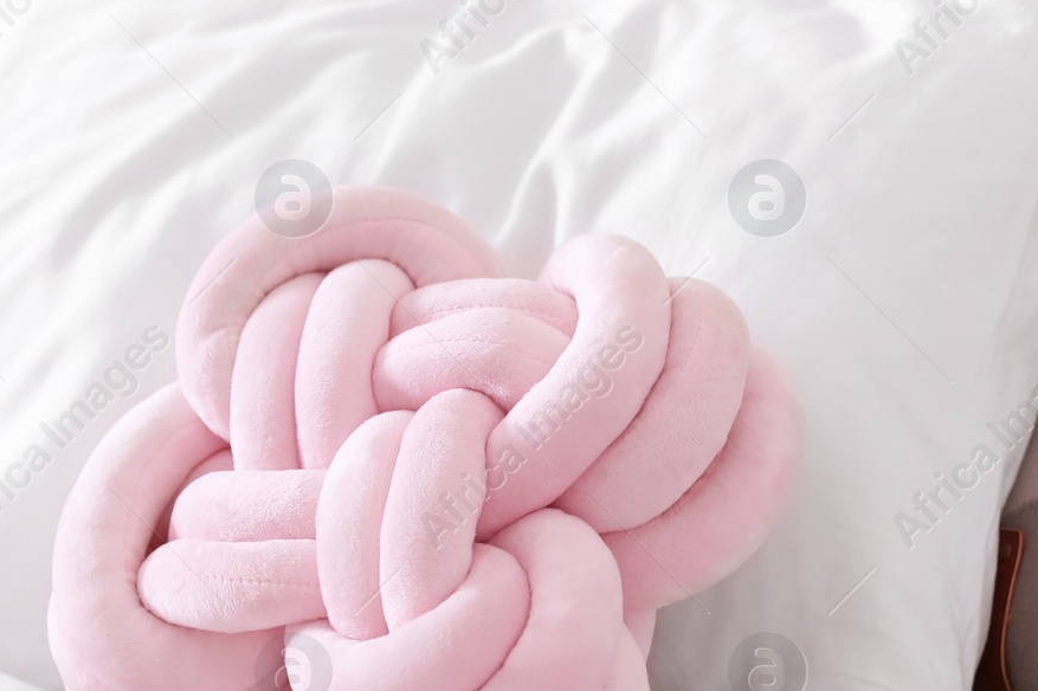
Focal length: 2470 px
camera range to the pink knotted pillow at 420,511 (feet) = 3.5
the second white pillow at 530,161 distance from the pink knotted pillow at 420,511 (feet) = 1.0
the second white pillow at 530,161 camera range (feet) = 4.3
